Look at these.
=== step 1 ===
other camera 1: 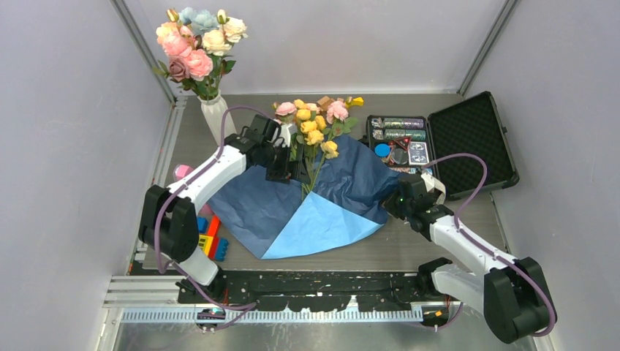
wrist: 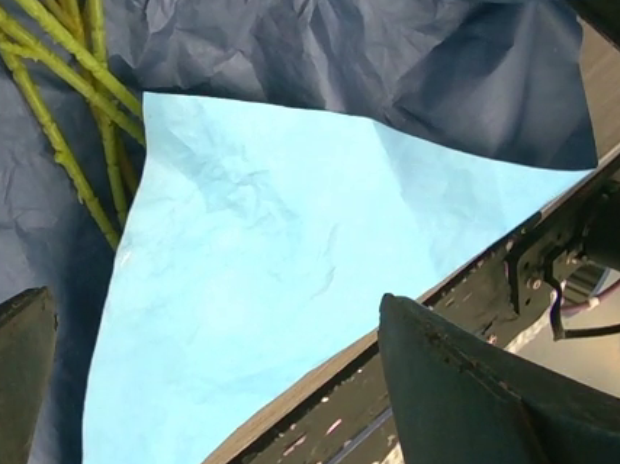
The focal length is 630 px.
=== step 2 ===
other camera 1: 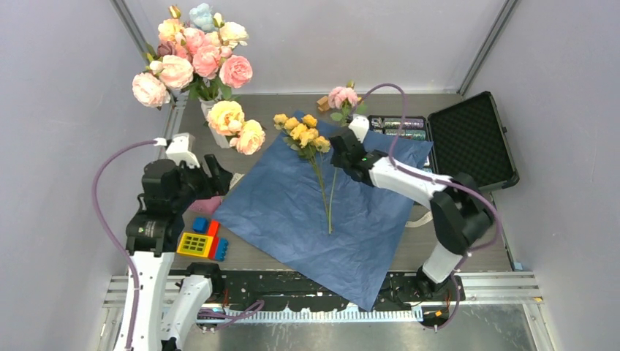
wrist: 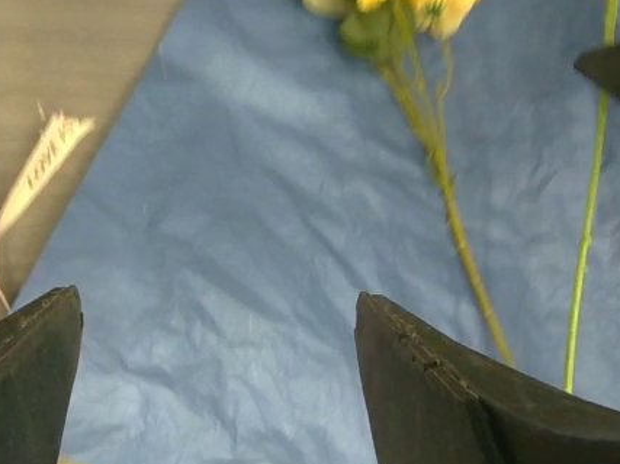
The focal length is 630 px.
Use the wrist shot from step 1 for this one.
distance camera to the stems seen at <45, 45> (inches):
8.6
